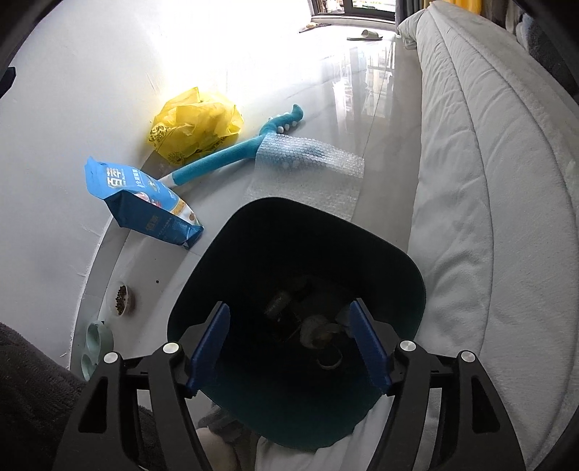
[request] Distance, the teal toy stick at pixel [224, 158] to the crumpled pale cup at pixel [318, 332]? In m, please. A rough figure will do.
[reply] 0.53 m
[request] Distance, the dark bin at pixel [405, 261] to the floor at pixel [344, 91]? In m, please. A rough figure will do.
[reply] 0.80 m
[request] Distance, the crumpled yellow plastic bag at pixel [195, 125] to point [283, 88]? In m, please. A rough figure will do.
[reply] 0.43 m
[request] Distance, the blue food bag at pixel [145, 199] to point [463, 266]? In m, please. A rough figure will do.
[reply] 0.52 m
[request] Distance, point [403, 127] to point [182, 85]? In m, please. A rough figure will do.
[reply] 0.83 m
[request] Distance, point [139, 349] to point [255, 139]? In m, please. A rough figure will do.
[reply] 0.73 m
